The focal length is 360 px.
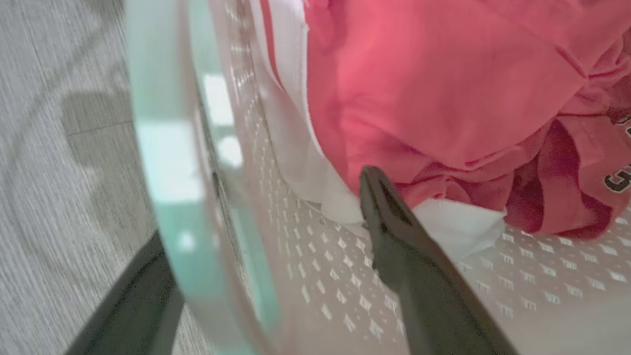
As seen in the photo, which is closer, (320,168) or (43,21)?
(320,168)

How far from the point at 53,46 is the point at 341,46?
0.176m

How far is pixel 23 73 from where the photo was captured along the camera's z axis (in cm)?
19.9

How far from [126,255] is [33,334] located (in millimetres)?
94

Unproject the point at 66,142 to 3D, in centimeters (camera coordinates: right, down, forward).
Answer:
(-15.7, -2.1, 21.7)

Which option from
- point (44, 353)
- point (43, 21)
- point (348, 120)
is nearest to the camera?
point (348, 120)

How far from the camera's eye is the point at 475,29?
0.522ft

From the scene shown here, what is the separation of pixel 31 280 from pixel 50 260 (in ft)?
0.069

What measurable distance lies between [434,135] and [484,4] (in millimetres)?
64

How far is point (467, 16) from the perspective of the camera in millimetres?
158

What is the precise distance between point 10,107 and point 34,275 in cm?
11.5

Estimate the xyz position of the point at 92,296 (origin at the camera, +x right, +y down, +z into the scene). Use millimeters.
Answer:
(-156, 84, 254)

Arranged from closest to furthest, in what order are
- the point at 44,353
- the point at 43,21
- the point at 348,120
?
the point at 348,120
the point at 43,21
the point at 44,353

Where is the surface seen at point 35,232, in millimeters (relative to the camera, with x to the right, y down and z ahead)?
(-185, 37, 232)

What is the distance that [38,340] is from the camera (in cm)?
25.9

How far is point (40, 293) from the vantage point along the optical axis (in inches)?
9.73

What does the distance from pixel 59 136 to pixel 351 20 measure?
0.193 m

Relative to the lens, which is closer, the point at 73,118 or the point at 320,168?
the point at 320,168

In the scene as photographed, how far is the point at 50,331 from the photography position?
25.8cm

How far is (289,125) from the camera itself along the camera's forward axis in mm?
164

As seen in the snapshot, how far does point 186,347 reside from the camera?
28.0 centimetres

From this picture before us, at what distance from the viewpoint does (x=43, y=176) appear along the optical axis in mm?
221
